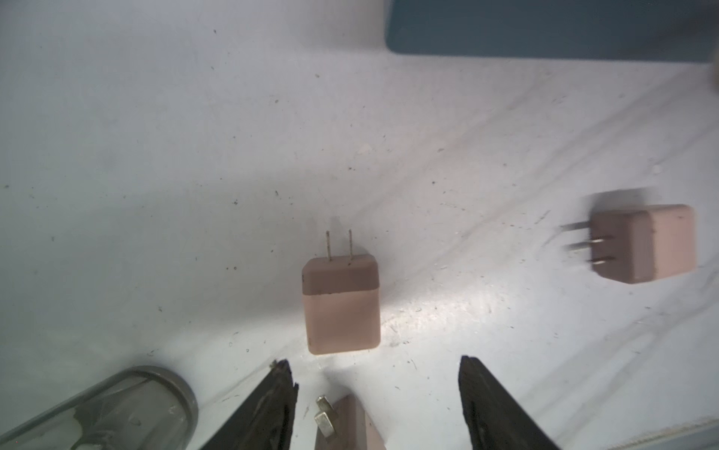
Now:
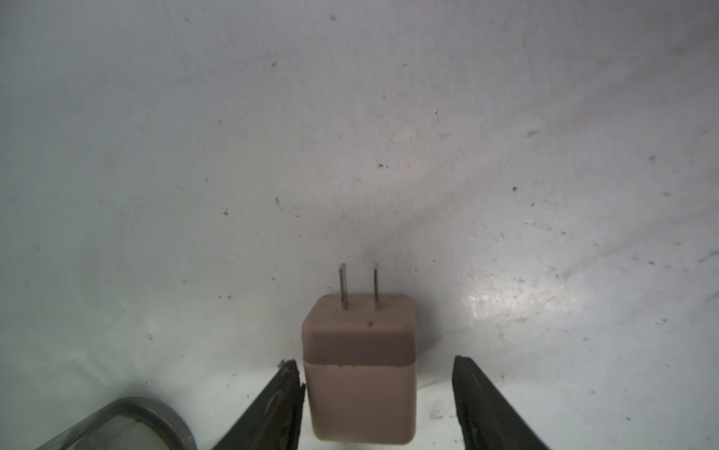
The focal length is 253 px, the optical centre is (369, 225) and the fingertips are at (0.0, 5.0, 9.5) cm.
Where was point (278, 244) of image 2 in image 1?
[276, 224]
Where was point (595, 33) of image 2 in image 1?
[469, 96]
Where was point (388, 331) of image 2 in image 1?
[362, 266]
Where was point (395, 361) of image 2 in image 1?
[366, 287]
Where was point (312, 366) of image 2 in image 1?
[310, 297]
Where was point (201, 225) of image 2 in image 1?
[214, 213]
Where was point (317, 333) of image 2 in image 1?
[314, 272]
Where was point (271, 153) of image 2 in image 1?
[272, 159]
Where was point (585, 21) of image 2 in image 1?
[463, 90]
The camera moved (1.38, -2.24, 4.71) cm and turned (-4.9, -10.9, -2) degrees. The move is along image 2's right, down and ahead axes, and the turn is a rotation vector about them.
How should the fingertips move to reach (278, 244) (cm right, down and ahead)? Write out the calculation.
Same point in image 1: (276, 224)
Lens distortion: small
Corrected for the turn = (276, 224) rotated by (4.9, 10.9, 2) degrees = (328, 201)
Disparity in x = 328 − 278 = 50 px
Pixels from centre = 328 − 369 = -41 px
Depth = (focal length × move right − pixels from centre × move ahead) ÷ disparity = (253 × 1.38 − (-41) × 4.71) ÷ 50 = (349.14 − (-193.11)) ÷ 50 = 542.25 ÷ 50 = 10.8 cm
Right of the camera = (x − centre x) × depth ÷ focal length = (278 − 369) × 10.8 ÷ 253 = -3.9 cm
Down from the camera = (y − centre y) × depth ÷ focal length = (244 − 225) × 10.8 ÷ 253 = 0.8 cm
From the fingertips = (right, down, depth) − fingertips = (-3.9, 0.8, 10.8) − (0.0, 5.0, 9.5) = (-3.9, -4.2, 1.3) cm
Between the fingers? no
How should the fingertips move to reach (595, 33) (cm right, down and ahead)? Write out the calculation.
Same point in image 1: (469, 96)
Lens distortion: small
Corrected for the turn = (469, 96) rotated by (4.9, 10.9, 2) degrees = (543, 56)
Disparity in x = 543 − 595 = -52 px
Pixels from centre = 543 − 369 = 174 px
Depth = (focal length × move right − pixels from centre × move ahead) ÷ disparity = (253 × 1.38 − 174 × 4.71) ÷ (-52) = (349.14 − 819.54) ÷ (-52) = -470.4 ÷ (-52) = 9.0 cm
Right of the camera ≈ 8.0 cm
Down from the camera ≈ -6.5 cm
From the fingertips = (right, down, depth) − fingertips = (8.0, -6.5, 9.0) − (0.0, 5.0, 9.5) = (8.0, -11.5, -0.5) cm
Between the fingers? no
